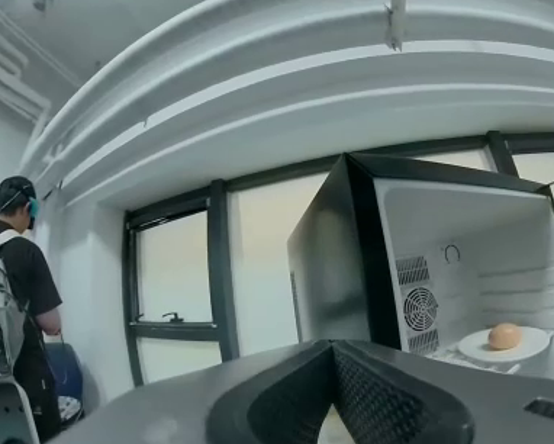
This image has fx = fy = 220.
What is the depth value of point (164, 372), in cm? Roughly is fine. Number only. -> 128
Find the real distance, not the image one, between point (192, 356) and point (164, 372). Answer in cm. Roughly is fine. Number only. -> 32
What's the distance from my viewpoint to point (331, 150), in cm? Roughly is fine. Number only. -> 111
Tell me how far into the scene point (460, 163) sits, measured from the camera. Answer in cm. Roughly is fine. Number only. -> 92
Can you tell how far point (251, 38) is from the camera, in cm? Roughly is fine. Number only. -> 72
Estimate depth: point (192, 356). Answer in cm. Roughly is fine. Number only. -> 122
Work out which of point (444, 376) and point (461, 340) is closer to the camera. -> point (444, 376)
